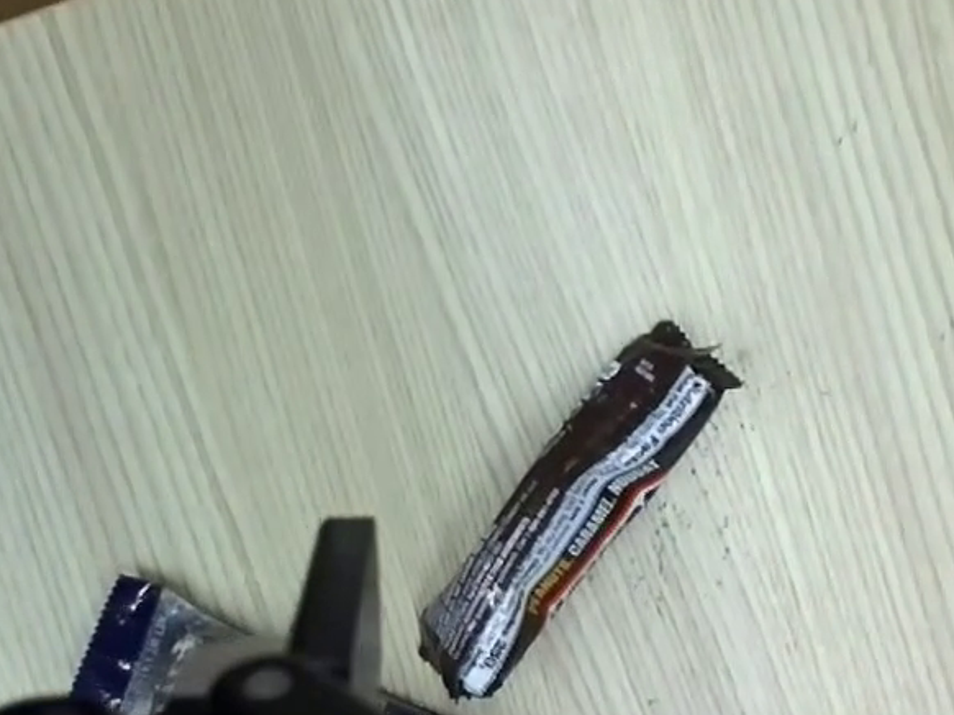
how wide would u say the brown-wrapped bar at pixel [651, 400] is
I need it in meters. Just about 0.03m.
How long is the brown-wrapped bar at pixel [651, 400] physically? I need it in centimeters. Somewhere around 12cm.
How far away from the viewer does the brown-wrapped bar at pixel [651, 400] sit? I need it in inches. About 14in.
